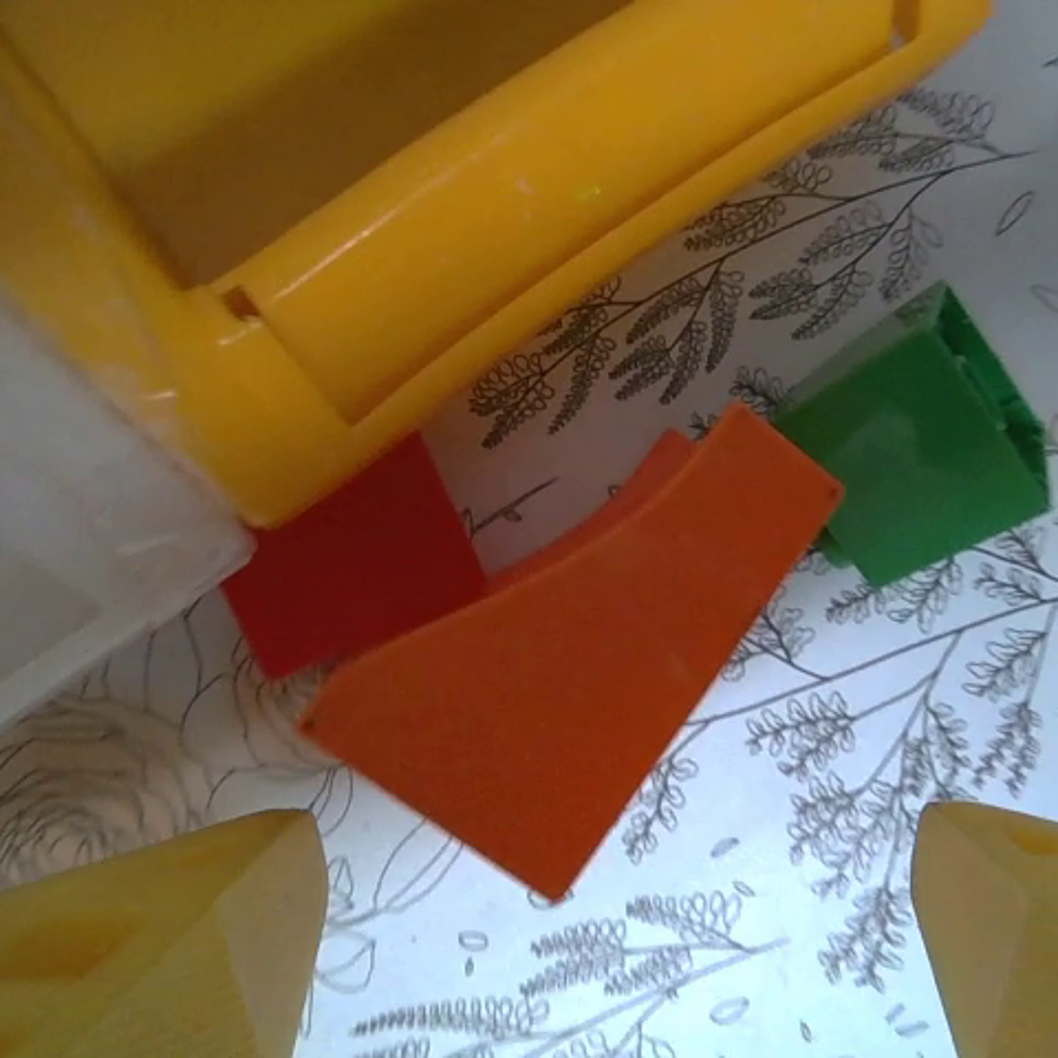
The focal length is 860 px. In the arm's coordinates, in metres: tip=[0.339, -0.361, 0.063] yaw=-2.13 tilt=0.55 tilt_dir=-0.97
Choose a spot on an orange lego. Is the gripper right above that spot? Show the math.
Orange lego: pixel (523, 739)
Where the gripper would land: (603, 819)
Gap right in the picture ≈ -0.009 m
Gap up in the picture ≈ 0.011 m
Picture right, in the arm's axes = (cos(yaw), sin(yaw)) = (cos(-2.13), sin(-2.13)) = (-0.531, -0.848)
Picture up, in the arm's axes = (-sin(yaw), cos(yaw)) = (0.848, -0.531)
Move = gap right × picture right + gap up × picture up = -0.009 × (-0.531, -0.848) + 0.011 × (0.848, -0.531) = (0.014, 0.002) m
New position = tip + move = (0.339, -0.361) + (0.014, 0.002) = (0.353, -0.359) m
Length of the move = √(0.014² + 0.002²) = 0.014 m
Lined up (within 0.02 m)? 0.014 < 0.02, so yes
